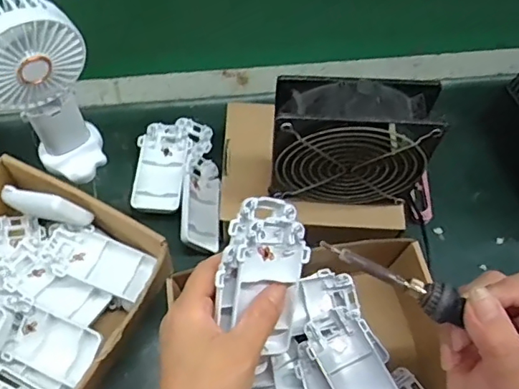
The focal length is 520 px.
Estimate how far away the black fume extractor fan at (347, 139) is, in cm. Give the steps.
Edges: (273, 130), (446, 130)
Actual size ≈ 13.8 cm
Size in the image = 446 - 273 = 173 px
Depth = focal length * actual size / size in the image = 520 * 13.8 / 173 = 41.5 cm
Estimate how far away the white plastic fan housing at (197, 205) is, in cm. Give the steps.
Edges: (202, 158), (201, 251)
Actual size ≈ 8.9 cm
Size in the image = sqrt((202 - 201)^2 + (251 - 158)^2) = 93 px
Depth = focal length * actual size / size in the image = 520 * 8.9 / 93 = 49.8 cm
